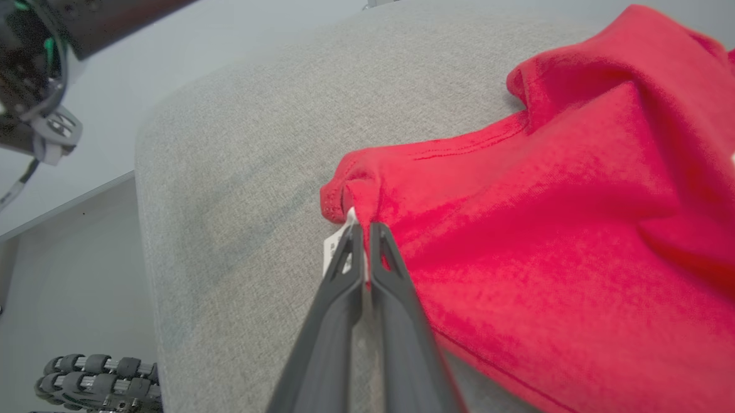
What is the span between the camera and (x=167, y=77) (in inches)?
27.21

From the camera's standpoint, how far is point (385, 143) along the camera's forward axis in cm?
20.9

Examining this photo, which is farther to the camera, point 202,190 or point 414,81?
point 414,81

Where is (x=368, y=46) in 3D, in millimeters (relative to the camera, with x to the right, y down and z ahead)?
(1, -173, 333)

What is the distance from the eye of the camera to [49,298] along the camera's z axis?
59.3cm

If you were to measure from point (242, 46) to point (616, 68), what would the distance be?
0.824m

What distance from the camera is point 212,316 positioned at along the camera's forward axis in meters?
0.163

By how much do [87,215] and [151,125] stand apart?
63.5 centimetres

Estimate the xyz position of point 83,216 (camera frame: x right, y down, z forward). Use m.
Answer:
(-0.745, 0.026, 0.757)

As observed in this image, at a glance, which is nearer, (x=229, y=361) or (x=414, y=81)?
(x=229, y=361)

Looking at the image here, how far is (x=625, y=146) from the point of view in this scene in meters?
0.110

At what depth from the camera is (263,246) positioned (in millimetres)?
179

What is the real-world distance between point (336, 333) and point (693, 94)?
140mm

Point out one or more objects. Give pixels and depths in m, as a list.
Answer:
- floor (66, 266): 0.649 m

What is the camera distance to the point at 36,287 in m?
0.617

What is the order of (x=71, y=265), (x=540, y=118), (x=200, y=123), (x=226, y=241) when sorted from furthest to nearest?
(x=71, y=265), (x=200, y=123), (x=226, y=241), (x=540, y=118)

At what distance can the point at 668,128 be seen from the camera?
0.342ft

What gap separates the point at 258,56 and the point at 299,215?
0.308 metres
